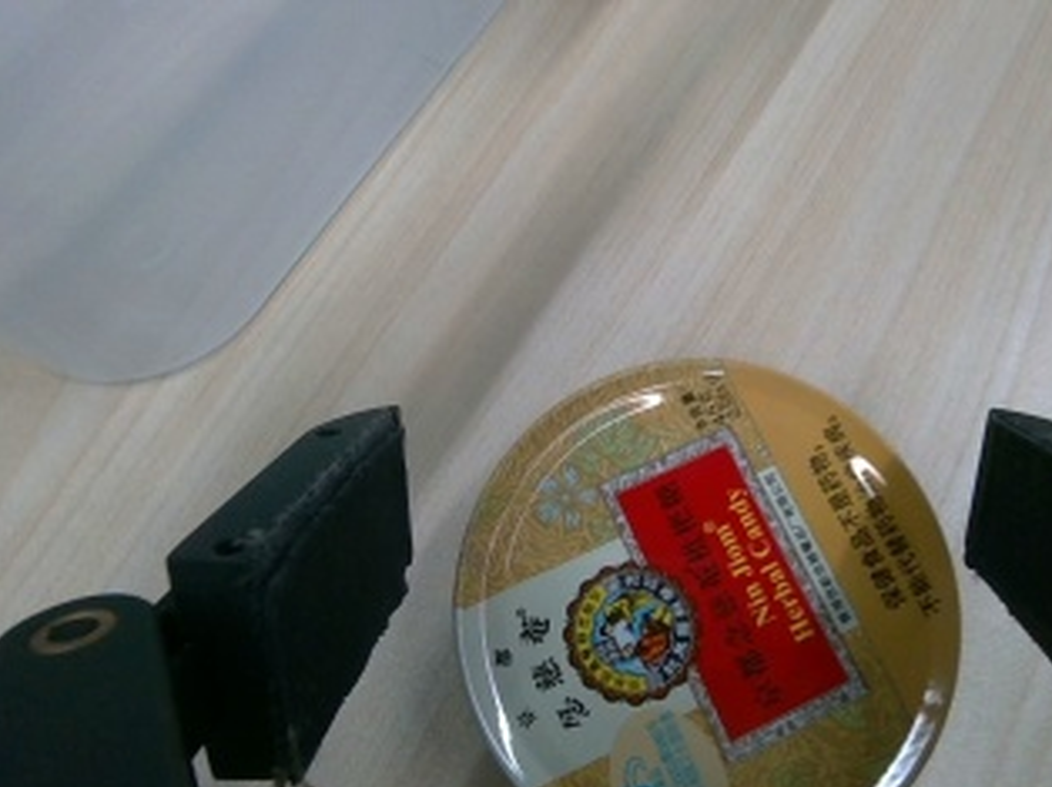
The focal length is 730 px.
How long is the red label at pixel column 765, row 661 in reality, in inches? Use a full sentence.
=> The actual length of the red label at pixel column 765, row 661 is close to 1.4 in.
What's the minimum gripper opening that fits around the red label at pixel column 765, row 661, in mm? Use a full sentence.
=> To grasp the red label at pixel column 765, row 661, the gripper must open about 15 mm.
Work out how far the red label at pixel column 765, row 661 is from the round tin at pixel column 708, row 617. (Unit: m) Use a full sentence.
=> In the real scene, the red label at pixel column 765, row 661 and the round tin at pixel column 708, row 617 are separated by 0.009 m, point to point.
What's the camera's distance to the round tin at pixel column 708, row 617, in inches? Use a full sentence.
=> The distance between the lens and the round tin at pixel column 708, row 617 is 3.9 in.
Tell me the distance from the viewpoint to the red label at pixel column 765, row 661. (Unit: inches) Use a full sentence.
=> The depth of the red label at pixel column 765, row 661 is 3.8 in.
